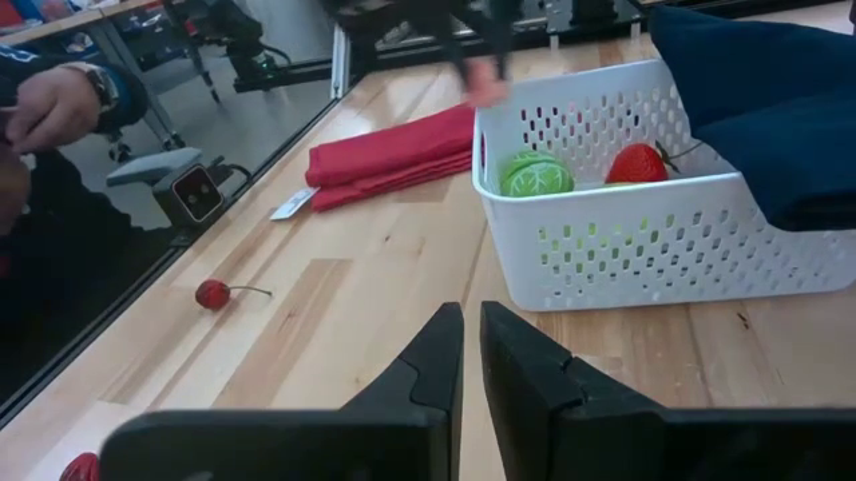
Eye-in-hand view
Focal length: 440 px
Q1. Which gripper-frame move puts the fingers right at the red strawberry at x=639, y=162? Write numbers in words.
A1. right by five inches, up by zero inches and forward by seven inches

